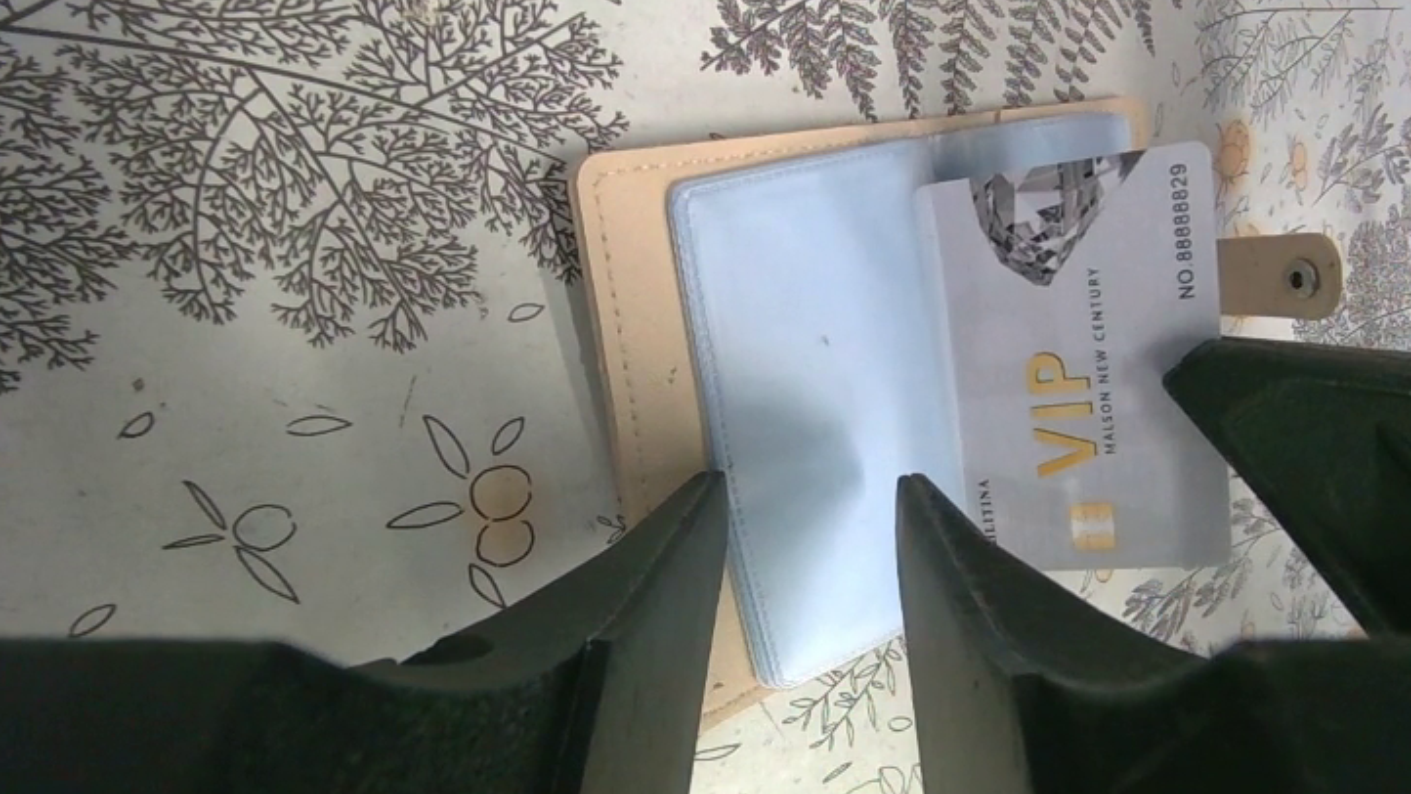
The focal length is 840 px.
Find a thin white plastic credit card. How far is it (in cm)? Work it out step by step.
Location: (1075, 241)
Opposite edges: (1060, 164), (1124, 566)
Size in the image = sqrt((1124 - 1060)^2 + (566 - 164)^2) = 407 px
Real size ≈ 8.0 cm
Distance from the camera = focal length * real size / size in the image = 840 * 8.0 / 407 = 16.5 cm
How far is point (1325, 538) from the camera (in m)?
0.154
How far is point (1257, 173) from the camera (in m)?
0.267
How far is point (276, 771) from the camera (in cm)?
3.3
